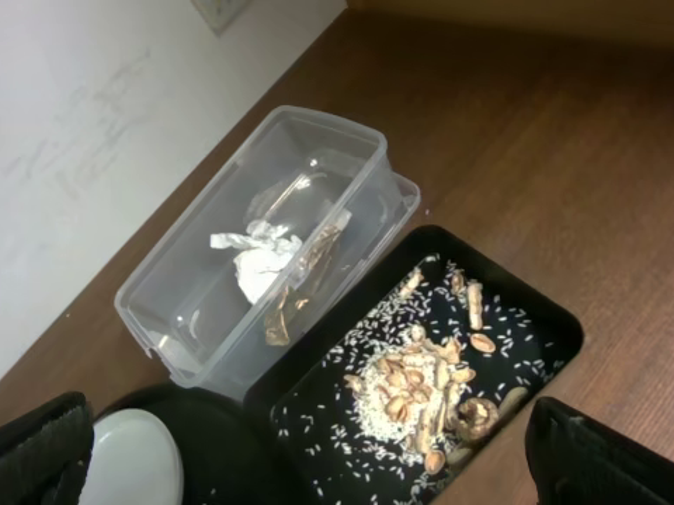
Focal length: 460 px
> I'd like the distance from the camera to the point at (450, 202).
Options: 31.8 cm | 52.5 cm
52.5 cm
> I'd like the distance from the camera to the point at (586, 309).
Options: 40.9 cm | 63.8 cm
40.9 cm
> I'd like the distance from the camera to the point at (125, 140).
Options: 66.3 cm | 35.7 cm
66.3 cm
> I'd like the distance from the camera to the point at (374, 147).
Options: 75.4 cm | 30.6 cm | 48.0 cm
48.0 cm
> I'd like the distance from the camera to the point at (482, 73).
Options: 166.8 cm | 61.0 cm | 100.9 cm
61.0 cm
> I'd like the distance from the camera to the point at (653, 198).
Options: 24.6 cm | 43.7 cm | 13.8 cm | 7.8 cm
43.7 cm
